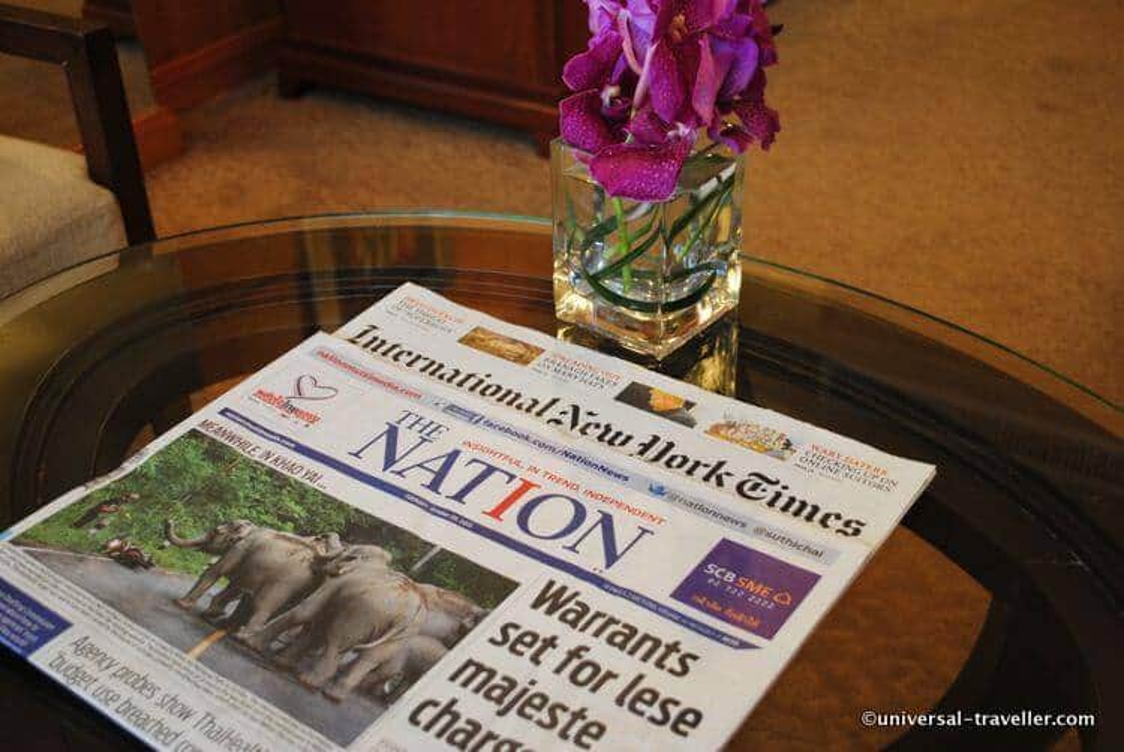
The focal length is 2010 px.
The object referred to as the purple advertisement banner at (745, 587) is roughly 2.2 inches long.
The distance from the camera to the purple advertisement banner at (745, 587) is 35.4 inches.
